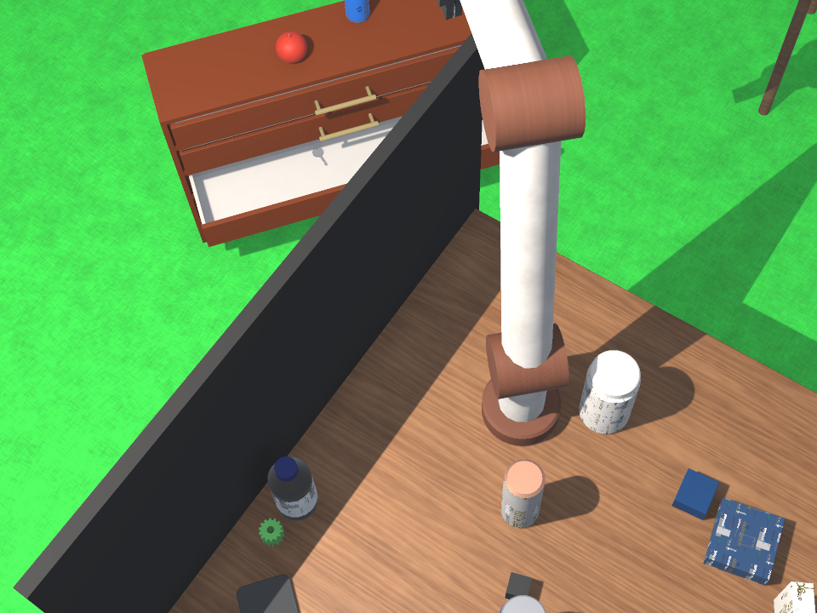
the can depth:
1.51m
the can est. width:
0.05m
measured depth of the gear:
1.61m
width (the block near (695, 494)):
0.04m
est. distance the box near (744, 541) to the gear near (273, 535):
0.63m
